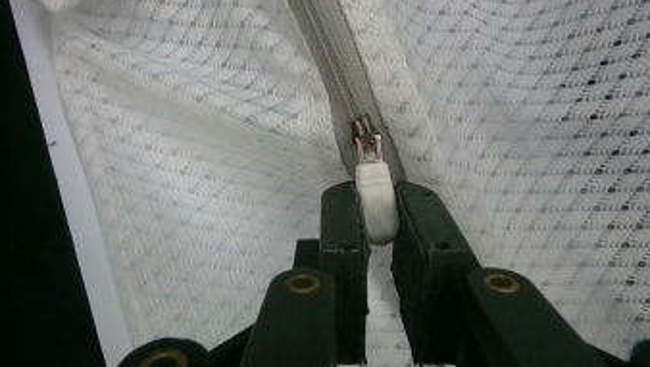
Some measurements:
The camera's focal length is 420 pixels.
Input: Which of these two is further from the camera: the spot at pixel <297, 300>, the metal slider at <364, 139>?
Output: the metal slider at <364, 139>
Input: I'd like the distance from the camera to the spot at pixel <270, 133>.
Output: 10.9 centimeters
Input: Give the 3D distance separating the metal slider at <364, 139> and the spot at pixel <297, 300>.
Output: 4.5 centimeters
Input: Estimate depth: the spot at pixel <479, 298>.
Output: 6.2 centimeters
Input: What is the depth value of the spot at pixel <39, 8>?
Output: 14.8 centimeters
